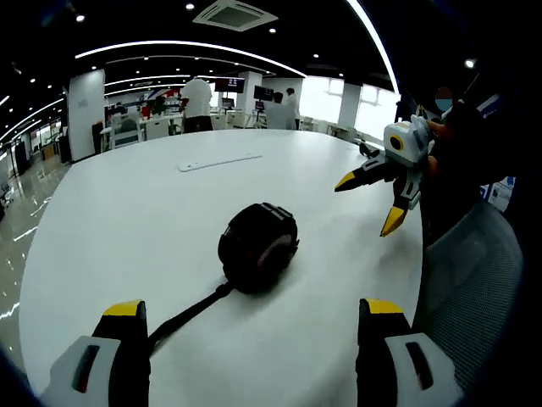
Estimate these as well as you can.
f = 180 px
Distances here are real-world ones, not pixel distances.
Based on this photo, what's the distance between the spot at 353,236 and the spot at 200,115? about 281.5 cm
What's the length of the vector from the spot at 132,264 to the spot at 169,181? about 24.7 cm
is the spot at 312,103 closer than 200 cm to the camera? nope
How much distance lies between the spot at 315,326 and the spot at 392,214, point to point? about 18.4 cm
